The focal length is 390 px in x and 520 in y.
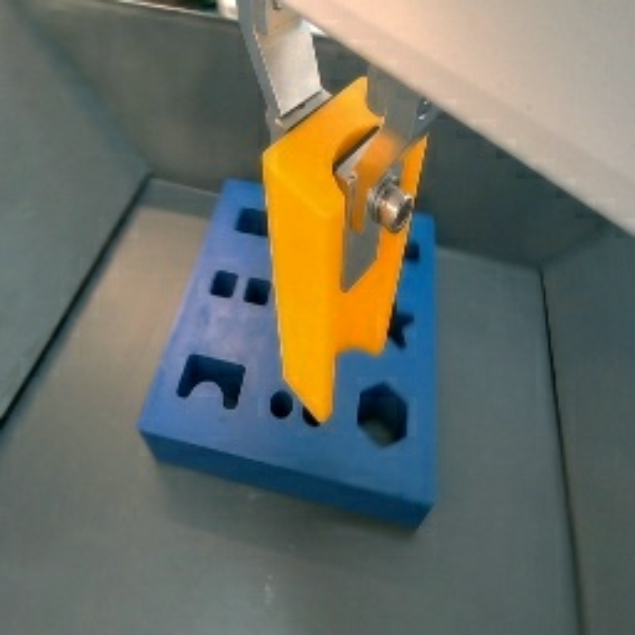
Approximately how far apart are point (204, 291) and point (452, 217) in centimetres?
27.9

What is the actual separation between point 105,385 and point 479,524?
1.141 ft

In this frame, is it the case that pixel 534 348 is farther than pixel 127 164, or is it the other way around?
pixel 127 164

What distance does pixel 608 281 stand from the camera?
374mm

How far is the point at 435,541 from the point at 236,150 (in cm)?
37.0

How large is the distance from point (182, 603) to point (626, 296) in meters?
0.432

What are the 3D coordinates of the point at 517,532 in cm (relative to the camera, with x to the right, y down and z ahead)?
(17.0, 13.3, 31.5)

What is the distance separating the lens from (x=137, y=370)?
37.4 cm

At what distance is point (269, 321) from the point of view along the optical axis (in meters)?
0.344

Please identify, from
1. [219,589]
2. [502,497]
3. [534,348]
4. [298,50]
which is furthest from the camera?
[534,348]

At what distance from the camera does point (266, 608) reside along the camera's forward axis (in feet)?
0.941

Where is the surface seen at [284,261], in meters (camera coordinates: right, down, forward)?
(-0.010, -0.015, 0.141)

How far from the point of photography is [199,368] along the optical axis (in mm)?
336

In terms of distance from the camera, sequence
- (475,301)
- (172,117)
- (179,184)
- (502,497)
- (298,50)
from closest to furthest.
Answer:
(298,50), (502,497), (475,301), (172,117), (179,184)

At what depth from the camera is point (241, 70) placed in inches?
16.01

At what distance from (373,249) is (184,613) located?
10.28 inches

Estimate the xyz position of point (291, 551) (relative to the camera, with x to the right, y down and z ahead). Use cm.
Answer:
(-1.5, 13.9, 30.5)

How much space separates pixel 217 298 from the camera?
1.157 ft

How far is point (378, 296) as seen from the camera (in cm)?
17.4

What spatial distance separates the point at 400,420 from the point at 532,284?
228mm

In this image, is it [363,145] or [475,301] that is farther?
[475,301]

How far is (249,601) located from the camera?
0.948ft

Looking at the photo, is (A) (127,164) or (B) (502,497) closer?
(B) (502,497)
